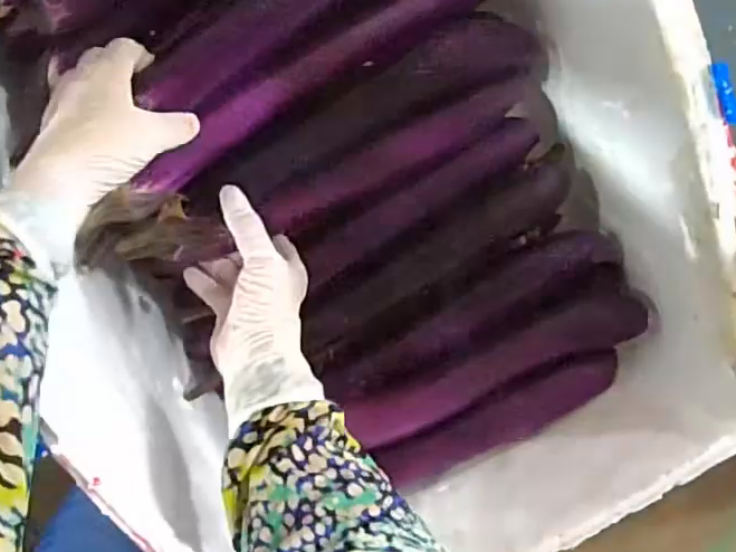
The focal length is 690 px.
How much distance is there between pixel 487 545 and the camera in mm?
490

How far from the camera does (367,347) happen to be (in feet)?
1.861

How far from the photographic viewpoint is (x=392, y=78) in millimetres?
483

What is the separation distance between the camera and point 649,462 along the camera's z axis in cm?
47.5

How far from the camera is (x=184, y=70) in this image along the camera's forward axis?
1.348ft

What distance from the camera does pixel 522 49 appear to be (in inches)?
21.62

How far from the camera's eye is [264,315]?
0.421 metres

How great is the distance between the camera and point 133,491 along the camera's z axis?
1.333ft

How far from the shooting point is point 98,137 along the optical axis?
0.348m

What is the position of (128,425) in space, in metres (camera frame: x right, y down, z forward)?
(-0.161, 0.092, 0.430)
